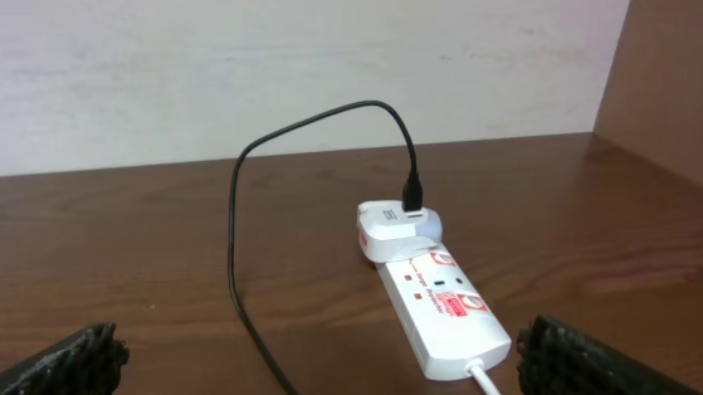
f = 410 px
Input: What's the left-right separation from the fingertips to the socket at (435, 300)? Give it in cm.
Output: Right 9.1cm.
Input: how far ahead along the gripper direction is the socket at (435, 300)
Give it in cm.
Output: 17.9cm.
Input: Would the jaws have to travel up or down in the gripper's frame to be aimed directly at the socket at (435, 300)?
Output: Down.
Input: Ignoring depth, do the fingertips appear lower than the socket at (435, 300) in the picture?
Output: Yes.
